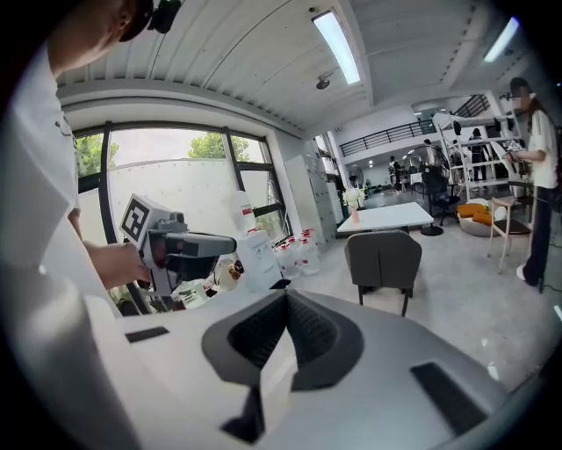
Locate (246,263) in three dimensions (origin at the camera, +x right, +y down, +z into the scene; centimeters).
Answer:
(-45.0, 44.4, 140.9)

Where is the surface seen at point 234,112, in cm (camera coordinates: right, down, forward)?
(-80.9, -170.3, 160.5)

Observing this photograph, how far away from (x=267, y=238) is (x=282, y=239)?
1.182 metres

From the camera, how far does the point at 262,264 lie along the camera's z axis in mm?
1402

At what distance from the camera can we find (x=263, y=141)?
2.478m

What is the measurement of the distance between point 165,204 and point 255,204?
1.375 m

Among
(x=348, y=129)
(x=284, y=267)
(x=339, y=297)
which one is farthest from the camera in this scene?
(x=348, y=129)

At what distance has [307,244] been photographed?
1.837 metres

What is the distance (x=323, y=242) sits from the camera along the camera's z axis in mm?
2388

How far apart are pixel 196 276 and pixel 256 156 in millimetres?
2622

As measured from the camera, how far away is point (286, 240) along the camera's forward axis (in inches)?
100.52

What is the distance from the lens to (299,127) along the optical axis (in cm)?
293.7

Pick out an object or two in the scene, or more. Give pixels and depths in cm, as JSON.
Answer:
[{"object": "chair", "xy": [384, 261], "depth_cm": 58.8}]

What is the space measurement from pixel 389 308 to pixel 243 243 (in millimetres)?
1519

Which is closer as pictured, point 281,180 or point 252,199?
point 252,199

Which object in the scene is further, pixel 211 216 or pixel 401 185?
pixel 401 185

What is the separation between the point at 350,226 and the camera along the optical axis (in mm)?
1011

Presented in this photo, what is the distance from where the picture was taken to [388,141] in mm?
5190
